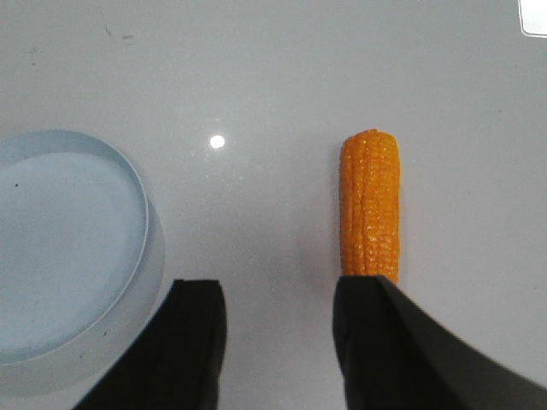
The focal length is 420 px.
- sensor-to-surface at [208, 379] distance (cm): 8.5
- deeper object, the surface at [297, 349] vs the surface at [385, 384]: surface at [297, 349]
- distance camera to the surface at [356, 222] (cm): 28.6
